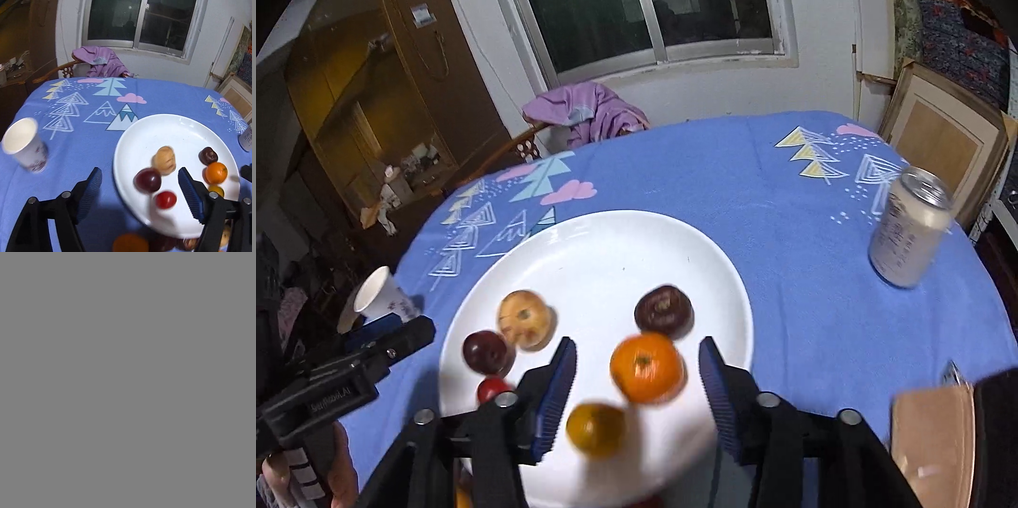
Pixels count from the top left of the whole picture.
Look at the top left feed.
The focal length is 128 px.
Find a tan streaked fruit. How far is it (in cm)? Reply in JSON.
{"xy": [164, 160], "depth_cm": 19.5}
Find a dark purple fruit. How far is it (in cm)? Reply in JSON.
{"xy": [208, 155], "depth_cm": 23.8}
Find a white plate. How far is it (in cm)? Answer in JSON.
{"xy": [175, 133], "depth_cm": 28.9}
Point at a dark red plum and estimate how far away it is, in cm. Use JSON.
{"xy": [147, 180], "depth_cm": 16.9}
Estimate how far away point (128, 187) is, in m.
0.18
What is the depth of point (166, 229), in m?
0.13
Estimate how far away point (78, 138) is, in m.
0.25
